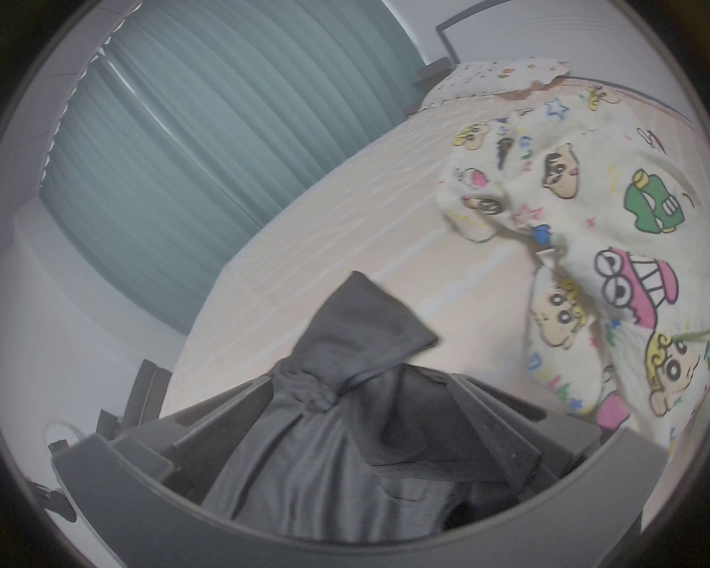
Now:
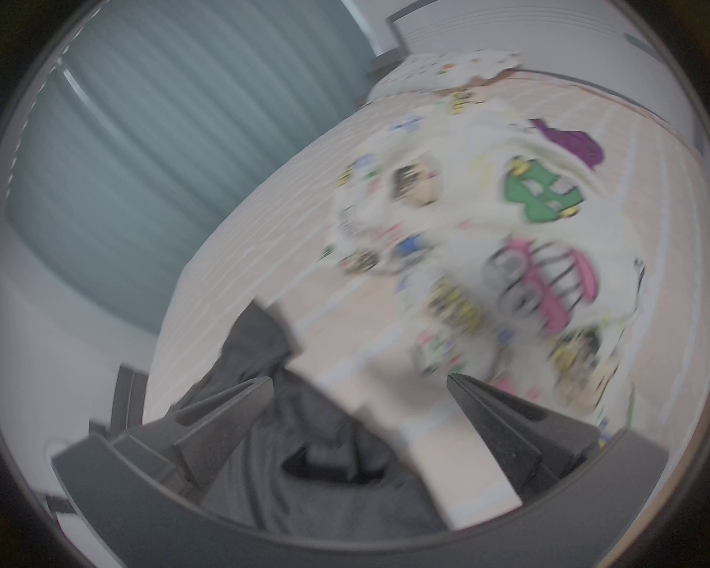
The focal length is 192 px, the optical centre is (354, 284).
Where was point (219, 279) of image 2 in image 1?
[274, 269]
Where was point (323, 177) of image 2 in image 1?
[400, 166]
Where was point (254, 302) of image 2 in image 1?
[358, 274]
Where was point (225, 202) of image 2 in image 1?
[273, 205]
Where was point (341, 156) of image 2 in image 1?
[414, 149]
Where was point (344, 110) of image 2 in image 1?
[393, 119]
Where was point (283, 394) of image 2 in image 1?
[430, 406]
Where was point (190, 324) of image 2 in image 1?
[233, 317]
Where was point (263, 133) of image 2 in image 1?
[315, 138]
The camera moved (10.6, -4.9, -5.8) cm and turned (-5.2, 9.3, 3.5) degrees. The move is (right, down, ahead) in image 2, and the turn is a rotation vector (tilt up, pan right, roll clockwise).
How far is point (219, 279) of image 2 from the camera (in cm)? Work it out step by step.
Same point in image 1: (274, 269)
Lens distortion: too large to triangulate
Depth by eye: about 46.5 cm
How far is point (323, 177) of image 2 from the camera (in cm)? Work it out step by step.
Same point in image 1: (400, 166)
Lens distortion: too large to triangulate
Depth by eye: about 44.8 cm
